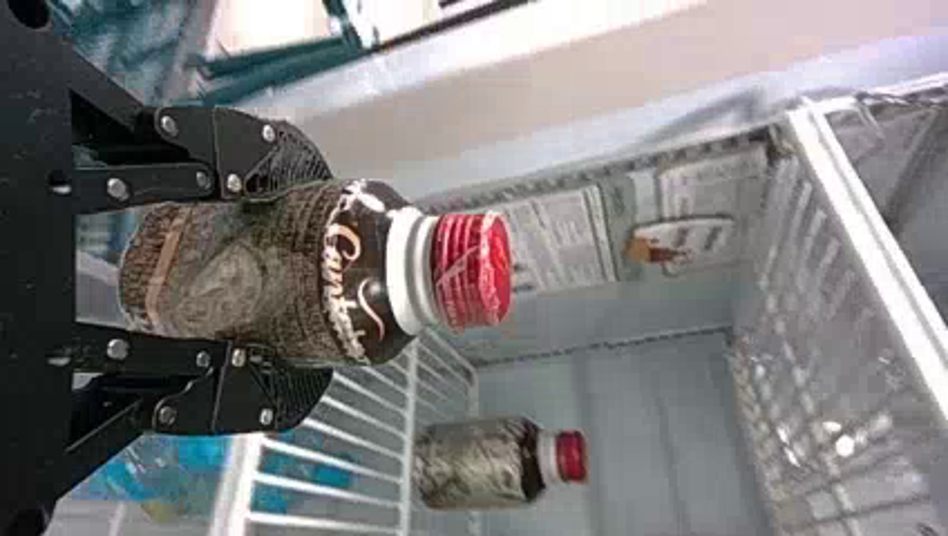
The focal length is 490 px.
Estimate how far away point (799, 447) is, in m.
0.336
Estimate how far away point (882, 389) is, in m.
0.200
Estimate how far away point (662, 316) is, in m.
0.466
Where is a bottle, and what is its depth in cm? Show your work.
Position in the image: (488, 463)
Opposite edges: (414, 463), (584, 463)
Apparent span = 584 - 414 = 170 px
Real span ≈ 12.7 cm
Distance from the camera = focal length × real span / apparent span = 490 × 12.7 / 170 = 36.6 cm
